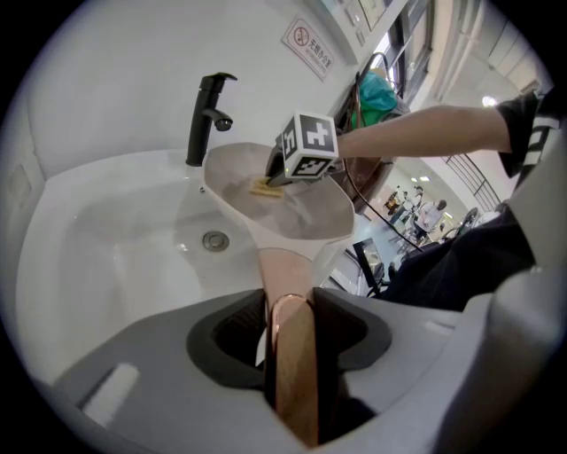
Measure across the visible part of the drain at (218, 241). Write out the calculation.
Physical size ≈ 6.1 cm
Edge pixels: (202, 241), (229, 241)
Apparent size = 229 - 202 = 27 px
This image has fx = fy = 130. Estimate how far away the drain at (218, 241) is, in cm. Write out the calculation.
Depth = focal length × physical size / apparent size = 130 × 6.1 / 27 = 29.4 cm
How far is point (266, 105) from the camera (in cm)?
33.7
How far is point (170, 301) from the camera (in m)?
0.17
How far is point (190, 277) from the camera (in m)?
0.21
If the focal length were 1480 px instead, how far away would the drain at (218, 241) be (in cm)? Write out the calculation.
Depth = focal length × physical size / apparent size = 1480 × 6.1 / 27 = 334.4 cm
